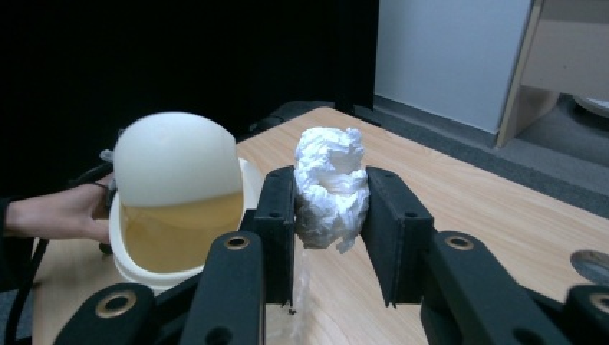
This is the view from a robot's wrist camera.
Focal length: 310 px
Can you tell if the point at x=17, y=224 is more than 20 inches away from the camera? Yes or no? No
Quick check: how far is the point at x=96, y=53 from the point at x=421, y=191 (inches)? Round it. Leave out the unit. 46
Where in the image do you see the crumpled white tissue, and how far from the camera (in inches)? x=331, y=189, 4 inches
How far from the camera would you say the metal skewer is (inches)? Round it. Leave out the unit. No metal skewer in view
